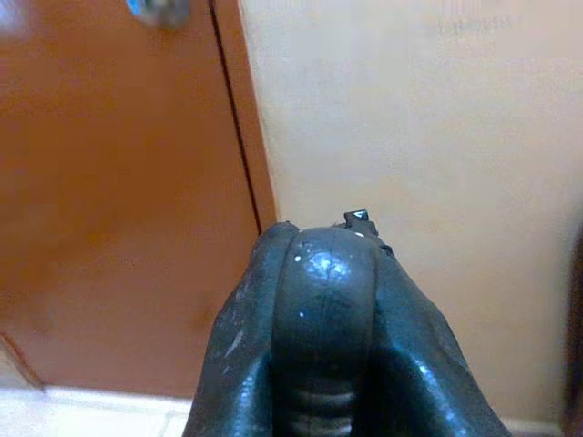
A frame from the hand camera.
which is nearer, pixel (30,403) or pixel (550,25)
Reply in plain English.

Pixel (550,25) is nearer the lens.

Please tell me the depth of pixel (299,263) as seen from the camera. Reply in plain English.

About 61 millimeters.

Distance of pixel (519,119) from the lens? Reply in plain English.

I'd say 449 millimeters.

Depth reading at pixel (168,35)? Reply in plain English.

Looks like 471 millimeters.

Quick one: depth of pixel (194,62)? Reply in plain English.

Its depth is about 485 millimeters.

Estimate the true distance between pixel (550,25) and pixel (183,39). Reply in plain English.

About 421 millimeters.

